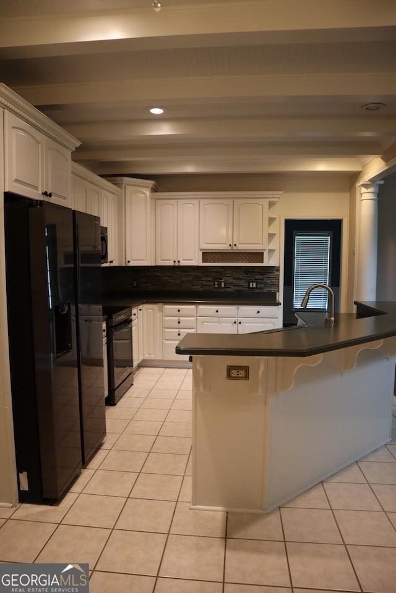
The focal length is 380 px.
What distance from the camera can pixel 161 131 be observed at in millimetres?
3352

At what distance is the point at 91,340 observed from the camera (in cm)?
275

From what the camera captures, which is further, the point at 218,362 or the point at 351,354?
the point at 351,354

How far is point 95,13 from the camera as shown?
6.59ft

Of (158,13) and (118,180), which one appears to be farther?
(118,180)

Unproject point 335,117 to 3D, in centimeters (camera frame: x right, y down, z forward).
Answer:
(115, -150, 321)

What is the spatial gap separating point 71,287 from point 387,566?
221 cm

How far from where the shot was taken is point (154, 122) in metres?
3.35

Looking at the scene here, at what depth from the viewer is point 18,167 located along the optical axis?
2.16m

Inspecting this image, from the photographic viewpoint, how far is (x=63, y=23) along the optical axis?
204 centimetres

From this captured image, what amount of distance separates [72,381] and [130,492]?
79 centimetres

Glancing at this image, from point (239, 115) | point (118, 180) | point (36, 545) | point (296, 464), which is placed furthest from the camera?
point (118, 180)

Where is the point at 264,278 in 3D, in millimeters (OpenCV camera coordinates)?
(944, -259, 5453)

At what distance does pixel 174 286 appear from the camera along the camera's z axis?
18.3ft

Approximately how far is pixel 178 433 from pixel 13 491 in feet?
4.39

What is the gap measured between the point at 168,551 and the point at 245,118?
10.3ft

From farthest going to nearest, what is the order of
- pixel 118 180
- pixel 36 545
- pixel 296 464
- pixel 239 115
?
1. pixel 118 180
2. pixel 239 115
3. pixel 296 464
4. pixel 36 545

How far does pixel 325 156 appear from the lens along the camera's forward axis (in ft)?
13.3

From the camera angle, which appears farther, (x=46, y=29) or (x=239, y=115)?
(x=239, y=115)

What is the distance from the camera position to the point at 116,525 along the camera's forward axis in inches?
81.9

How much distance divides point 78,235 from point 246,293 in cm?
333

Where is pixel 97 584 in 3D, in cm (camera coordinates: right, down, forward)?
(-44, 127, 169)

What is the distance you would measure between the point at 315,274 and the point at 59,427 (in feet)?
14.5
